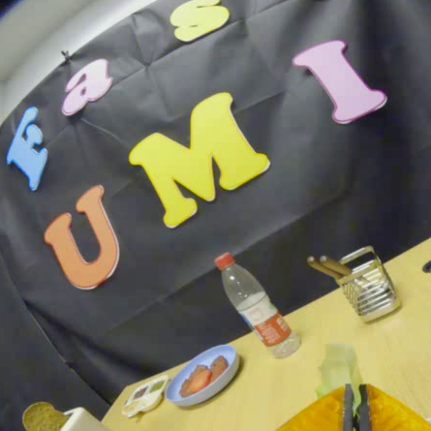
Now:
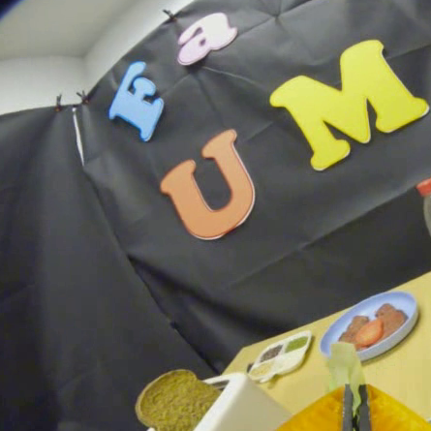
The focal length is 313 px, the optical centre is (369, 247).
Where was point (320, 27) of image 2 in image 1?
[181, 78]
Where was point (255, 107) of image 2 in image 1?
[118, 162]
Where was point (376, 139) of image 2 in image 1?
[220, 197]
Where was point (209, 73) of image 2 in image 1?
[85, 125]
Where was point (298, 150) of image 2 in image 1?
[153, 208]
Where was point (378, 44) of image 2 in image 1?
[227, 96]
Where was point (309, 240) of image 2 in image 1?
[165, 292]
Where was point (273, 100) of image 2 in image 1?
[132, 158]
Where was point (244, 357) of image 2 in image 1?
[124, 395]
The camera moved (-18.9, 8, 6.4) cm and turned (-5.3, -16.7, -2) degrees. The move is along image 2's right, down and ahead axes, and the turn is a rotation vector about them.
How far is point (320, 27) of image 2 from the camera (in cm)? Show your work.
Same point in image 1: (181, 78)
Lens distortion: too large to triangulate
Estimated depth ≈ 68.9 cm
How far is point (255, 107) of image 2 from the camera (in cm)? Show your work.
Same point in image 1: (118, 162)
Lens distortion: too large to triangulate
Estimated depth ≈ 77.1 cm
